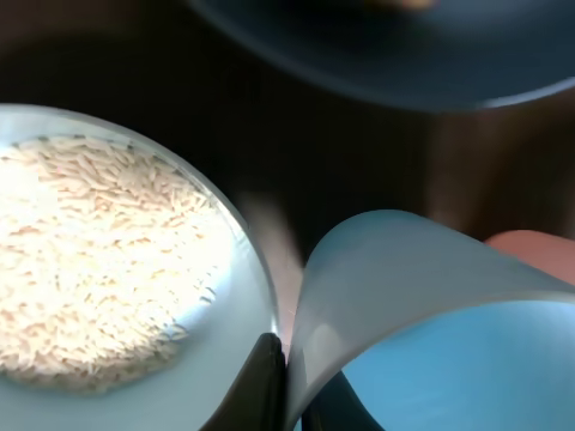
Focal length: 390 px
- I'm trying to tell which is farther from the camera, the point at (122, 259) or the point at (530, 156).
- The point at (530, 156)
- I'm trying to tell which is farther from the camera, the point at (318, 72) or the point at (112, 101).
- The point at (112, 101)
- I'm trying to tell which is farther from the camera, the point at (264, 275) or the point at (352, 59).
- The point at (264, 275)
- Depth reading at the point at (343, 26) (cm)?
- About 12.8 centimetres
